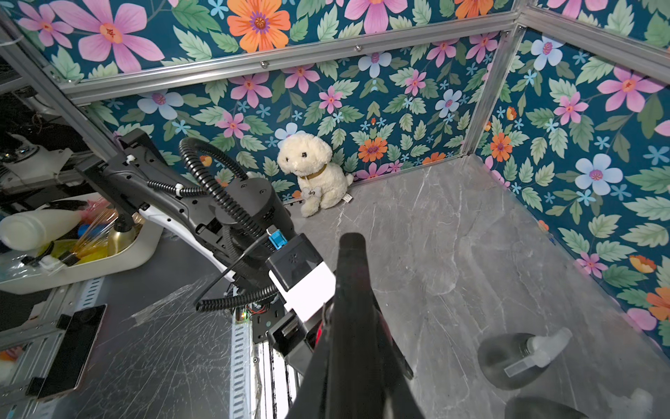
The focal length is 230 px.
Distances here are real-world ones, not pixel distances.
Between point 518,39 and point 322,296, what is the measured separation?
798mm

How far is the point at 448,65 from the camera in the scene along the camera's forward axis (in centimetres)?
65.0

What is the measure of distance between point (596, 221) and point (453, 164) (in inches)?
15.22

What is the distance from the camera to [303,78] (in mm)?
566

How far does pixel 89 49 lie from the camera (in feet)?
1.390

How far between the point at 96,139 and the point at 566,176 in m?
1.092

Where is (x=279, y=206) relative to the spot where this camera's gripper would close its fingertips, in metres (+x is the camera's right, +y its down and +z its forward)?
(-0.069, -0.048, 0.147)

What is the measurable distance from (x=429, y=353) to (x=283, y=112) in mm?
624

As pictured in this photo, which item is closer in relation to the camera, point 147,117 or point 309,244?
point 309,244

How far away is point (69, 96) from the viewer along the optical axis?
1.464 ft

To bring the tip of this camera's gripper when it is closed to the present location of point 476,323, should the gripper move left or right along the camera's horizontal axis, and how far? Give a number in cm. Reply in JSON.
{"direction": "right", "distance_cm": 28.8}

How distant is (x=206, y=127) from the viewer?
580 millimetres

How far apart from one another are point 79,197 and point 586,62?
1370mm

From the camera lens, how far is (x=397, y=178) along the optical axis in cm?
80.3

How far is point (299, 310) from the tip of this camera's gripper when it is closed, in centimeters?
6.7

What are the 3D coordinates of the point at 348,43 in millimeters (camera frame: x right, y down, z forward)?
(5, -328, 514)

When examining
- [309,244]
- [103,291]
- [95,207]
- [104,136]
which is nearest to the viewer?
[309,244]

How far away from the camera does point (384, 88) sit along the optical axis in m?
0.643

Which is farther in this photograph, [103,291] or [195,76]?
[103,291]

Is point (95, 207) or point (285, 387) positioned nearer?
point (285, 387)

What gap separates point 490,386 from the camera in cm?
45.3

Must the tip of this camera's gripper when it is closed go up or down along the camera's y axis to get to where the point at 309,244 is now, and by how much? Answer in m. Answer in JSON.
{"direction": "up", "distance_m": 0.024}

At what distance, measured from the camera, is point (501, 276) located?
582 mm

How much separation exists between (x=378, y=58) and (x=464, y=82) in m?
0.294

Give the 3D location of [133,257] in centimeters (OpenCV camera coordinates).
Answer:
(-55.4, 13.0, 61.2)

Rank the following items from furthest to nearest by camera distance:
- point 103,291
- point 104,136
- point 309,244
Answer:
point 103,291, point 104,136, point 309,244

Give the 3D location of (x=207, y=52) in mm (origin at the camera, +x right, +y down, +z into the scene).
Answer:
(-280, -285, 473)
